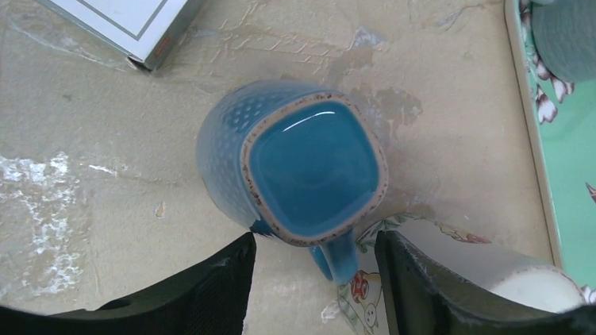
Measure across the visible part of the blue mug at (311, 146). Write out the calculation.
True span ≈ 5.9 cm
Edges: (257, 233), (343, 95)
Span in the image = √((343 - 257)² + (233 - 95)²) = 163 px
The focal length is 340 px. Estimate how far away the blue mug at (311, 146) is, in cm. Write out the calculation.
Distance from the camera = focal length · true span / span in the image = 340 · 5.9 / 163 = 12.3 cm
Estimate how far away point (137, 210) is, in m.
0.191
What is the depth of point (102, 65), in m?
0.176
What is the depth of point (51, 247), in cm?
17.8
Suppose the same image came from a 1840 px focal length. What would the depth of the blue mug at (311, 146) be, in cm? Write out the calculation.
Distance from the camera = focal length · true span / span in the image = 1840 · 5.9 / 163 = 66.6 cm
